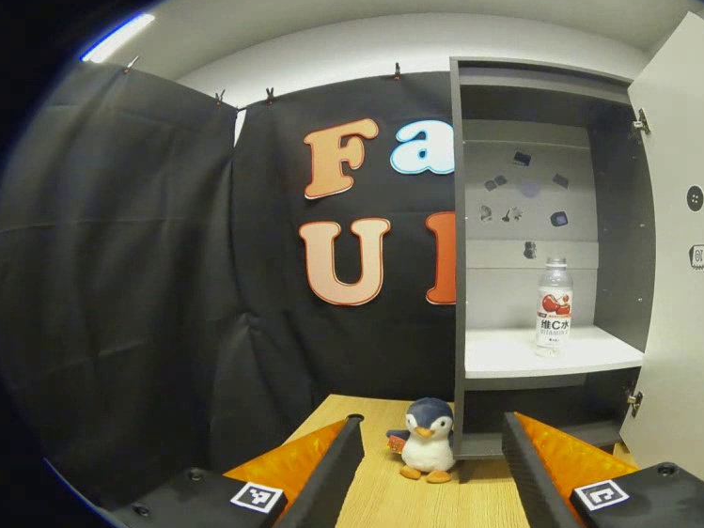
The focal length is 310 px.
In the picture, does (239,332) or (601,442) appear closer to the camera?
(601,442)

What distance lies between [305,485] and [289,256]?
1013 millimetres

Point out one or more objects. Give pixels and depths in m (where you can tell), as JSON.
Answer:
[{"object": "white shelf", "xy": [507, 354], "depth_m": 0.465}, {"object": "bottle", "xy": [553, 306], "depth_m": 0.415}, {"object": "toy penguin", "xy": [424, 439], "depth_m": 0.503}, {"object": "table", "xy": [394, 526]}]

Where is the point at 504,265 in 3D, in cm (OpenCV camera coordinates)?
(35.6, 0.0, 64.3)

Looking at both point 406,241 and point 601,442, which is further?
point 406,241

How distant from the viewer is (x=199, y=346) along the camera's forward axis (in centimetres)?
89.9

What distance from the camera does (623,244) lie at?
1.399ft

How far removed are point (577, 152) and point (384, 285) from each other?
71.7cm

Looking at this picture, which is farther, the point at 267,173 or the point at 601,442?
the point at 267,173

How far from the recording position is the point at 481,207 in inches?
26.28

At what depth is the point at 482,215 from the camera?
0.667 metres

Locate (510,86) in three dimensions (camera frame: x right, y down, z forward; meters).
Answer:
(0.244, -0.363, 0.385)

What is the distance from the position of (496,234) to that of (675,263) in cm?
43.1

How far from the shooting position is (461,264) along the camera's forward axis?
1.338ft

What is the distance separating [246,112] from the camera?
1.158 metres

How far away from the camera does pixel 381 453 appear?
61.5 cm

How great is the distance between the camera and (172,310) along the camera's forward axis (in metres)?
0.838

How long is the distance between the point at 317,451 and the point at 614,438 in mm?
603
